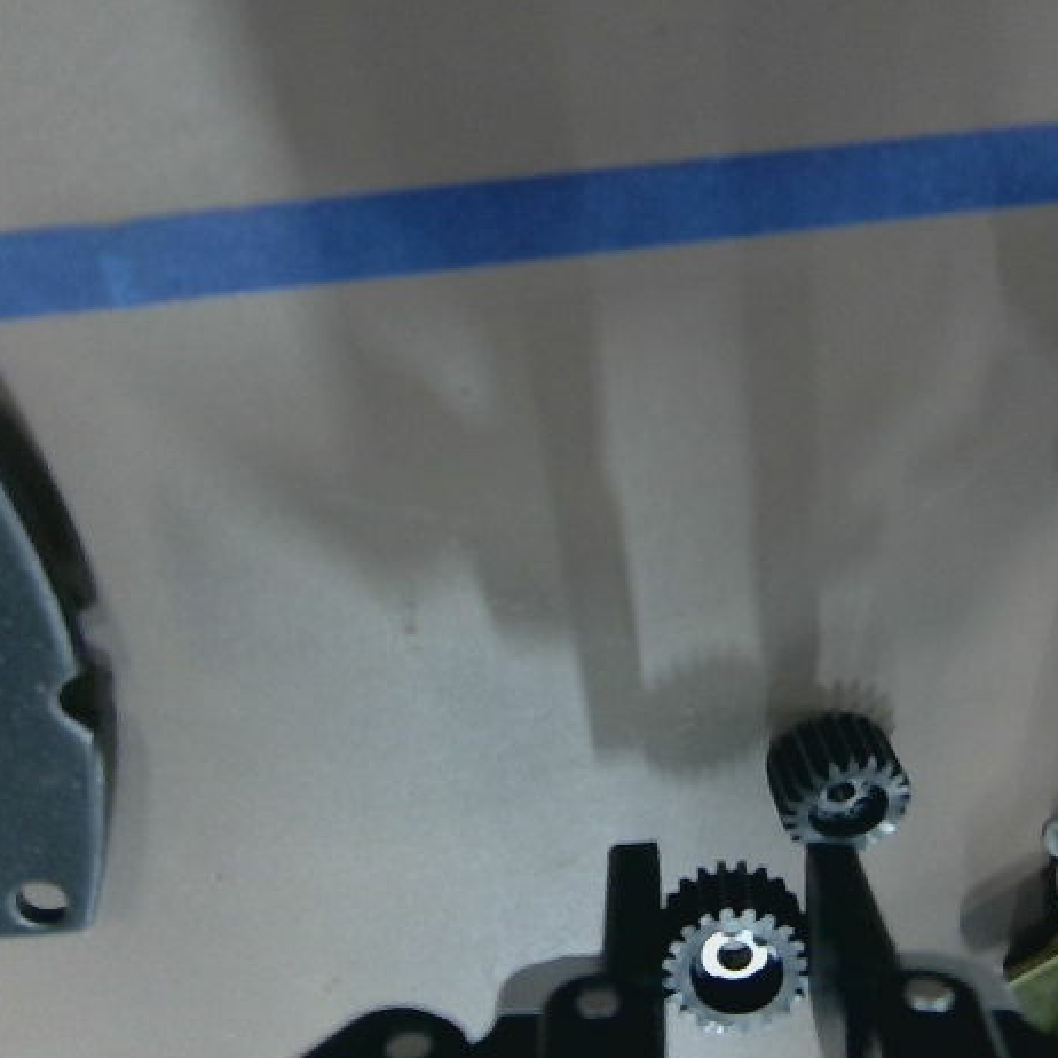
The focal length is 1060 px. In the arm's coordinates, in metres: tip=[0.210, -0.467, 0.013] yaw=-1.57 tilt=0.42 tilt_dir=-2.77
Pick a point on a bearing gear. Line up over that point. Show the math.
Bearing gear: pixel (729, 965)
Spot straight below the gripper: (732, 909)
Offset right in the picture ≈ -0.002 m
Offset up in the picture ≈ -0.004 m
Picture right, in the arm's axes = (cos(yaw), sin(yaw)) = (cos(-1.57), sin(-1.57)) = (0.001, -1.000)
Picture up, in the arm's axes = (-sin(yaw), cos(yaw)) = (1.000, 0.001)
Move = offset right × picture right + offset up × picture up = -0.002 × (0.001, -1.000) + (-0.004) × (1.000, 0.001) = (-0.004, 0.002) m
Target = tip + move = (0.210, -0.467) + (-0.004, 0.002) = (0.206, -0.465) m
Distance to move = √((-0.004)² + 0.002²) = 0.004 m
Lined up before the move (within 0.02 m)? 0.004 < 0.02, so yes
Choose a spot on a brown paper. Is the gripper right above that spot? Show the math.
Brown paper: pixel (484, 431)
Spot straight below the gripper: (732, 909)
Offset right in the picture ≈ -0.030 m
Offset up in the picture ≈ 0.073 m
Picture right, in the arm's axes = (cos(yaw), sin(yaw)) = (cos(-1.57), sin(-1.57)) = (0.001, -1.000)
Picture up, in the arm's axes = (-sin(yaw), cos(yaw)) = (1.000, 0.001)
Move = offset right × picture right + offset up × picture up = -0.030 × (0.001, -1.000) + 0.073 × (1.000, 0.001) = (0.073, 0.030) m
Target = tip + move = (0.210, -0.467) + (0.073, 0.030) = (0.283, -0.437) m
Distance to move = √(0.073² + 0.030²) = 0.079 m
Lined up (within 0.02 m)? 0.079 ≥ 0.02, so no
